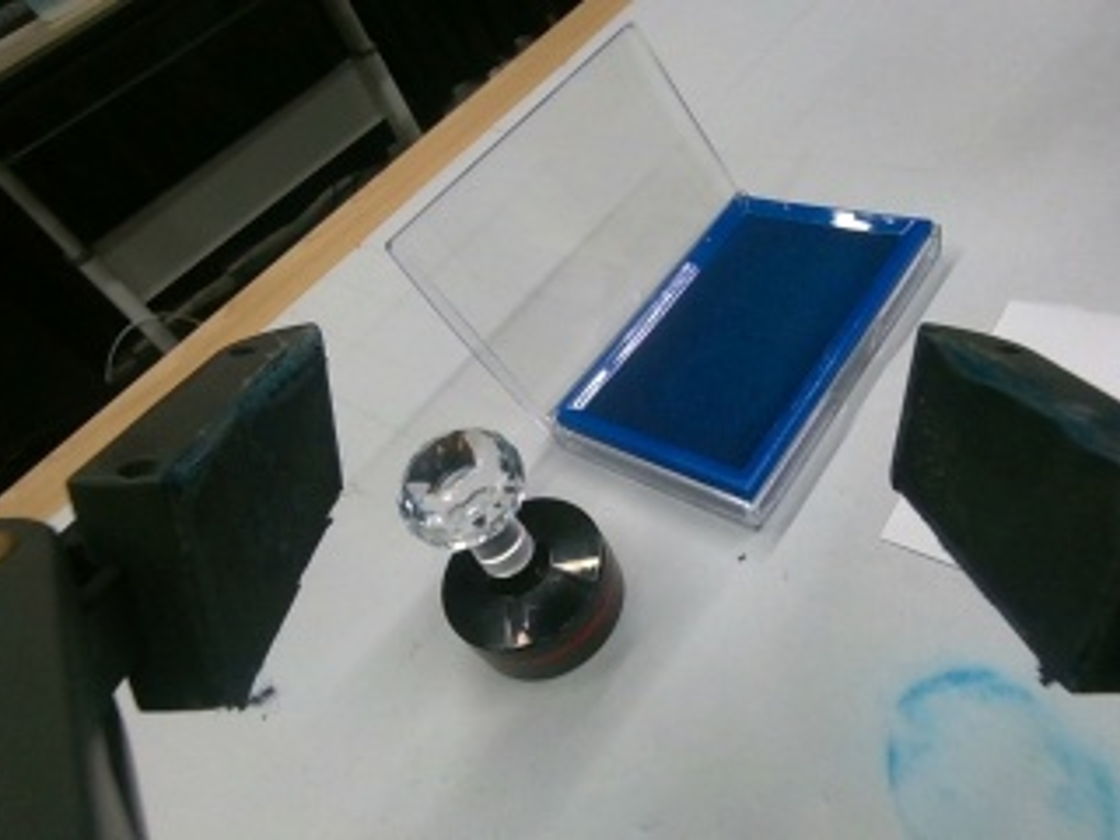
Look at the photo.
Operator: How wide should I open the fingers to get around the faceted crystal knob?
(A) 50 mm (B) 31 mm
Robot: B
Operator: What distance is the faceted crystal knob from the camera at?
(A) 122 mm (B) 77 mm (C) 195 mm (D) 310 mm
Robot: C
